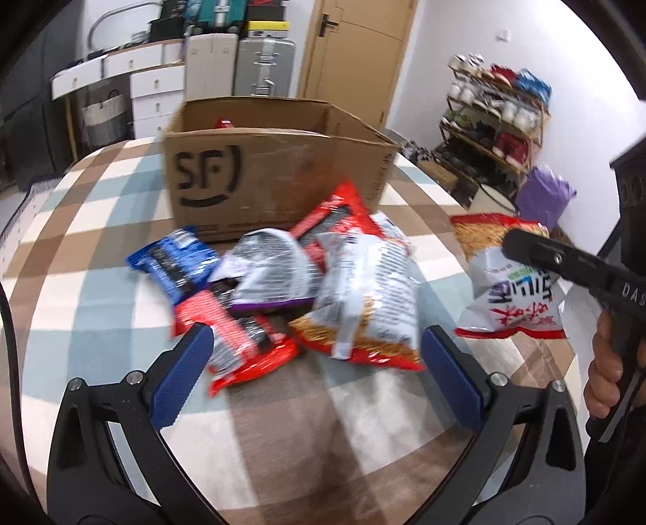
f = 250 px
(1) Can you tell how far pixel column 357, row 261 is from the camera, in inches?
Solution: Close to 6.0 in.
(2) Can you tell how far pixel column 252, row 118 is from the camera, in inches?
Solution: Close to 12.5 in.
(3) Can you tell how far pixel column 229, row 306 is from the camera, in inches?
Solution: Close to 6.0 in.
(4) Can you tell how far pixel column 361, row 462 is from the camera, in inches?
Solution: Close to 4.6 in.
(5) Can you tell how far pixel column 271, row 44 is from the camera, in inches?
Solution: Close to 49.0 in.
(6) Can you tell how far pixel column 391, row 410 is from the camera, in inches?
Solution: Close to 5.7 in.
